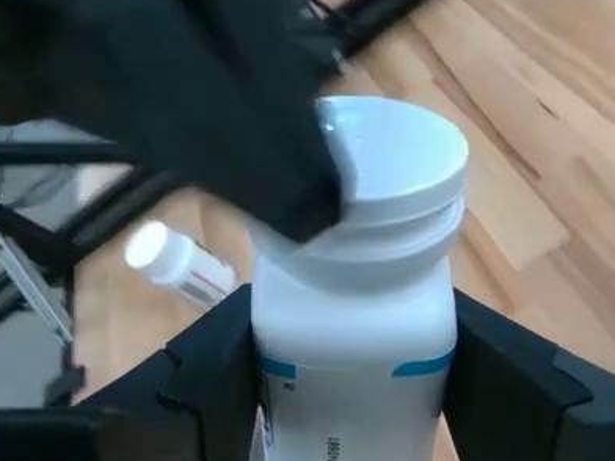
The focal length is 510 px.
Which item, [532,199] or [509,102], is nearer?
[532,199]

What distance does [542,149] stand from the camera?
38.7cm

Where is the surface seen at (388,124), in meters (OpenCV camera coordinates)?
(0.014, -0.018, 0.089)

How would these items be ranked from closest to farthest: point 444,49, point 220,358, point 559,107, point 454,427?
point 220,358 < point 454,427 < point 559,107 < point 444,49

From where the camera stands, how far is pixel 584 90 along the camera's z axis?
392mm

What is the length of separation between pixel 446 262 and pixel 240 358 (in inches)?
1.47

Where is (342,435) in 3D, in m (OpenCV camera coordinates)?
(0.006, 0.035, 0.087)

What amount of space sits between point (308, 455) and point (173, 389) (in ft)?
0.13

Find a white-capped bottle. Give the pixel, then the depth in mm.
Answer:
(353, 298), 81 mm

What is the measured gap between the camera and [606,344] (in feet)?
0.99

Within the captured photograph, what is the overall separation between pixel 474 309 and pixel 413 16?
53.2 cm

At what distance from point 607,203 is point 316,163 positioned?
0.33 metres

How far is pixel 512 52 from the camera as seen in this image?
45.0 cm

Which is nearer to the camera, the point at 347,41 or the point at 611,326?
the point at 611,326

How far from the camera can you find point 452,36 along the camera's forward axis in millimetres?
502

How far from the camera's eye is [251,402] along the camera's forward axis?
0.287 feet

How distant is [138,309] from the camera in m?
0.54

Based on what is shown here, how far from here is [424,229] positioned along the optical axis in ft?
0.25
